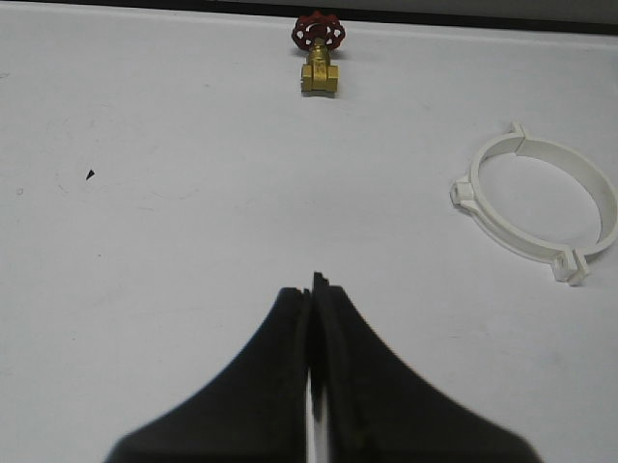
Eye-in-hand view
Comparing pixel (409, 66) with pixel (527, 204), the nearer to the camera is pixel (527, 204).
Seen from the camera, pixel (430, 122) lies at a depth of 45.1 centimetres.
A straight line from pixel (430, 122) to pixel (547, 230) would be 14.2 centimetres long.
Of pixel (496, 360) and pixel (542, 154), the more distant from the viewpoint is pixel (542, 154).
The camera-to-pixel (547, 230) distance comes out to 39.0 centimetres.
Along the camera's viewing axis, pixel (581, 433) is 30.0 centimetres out.
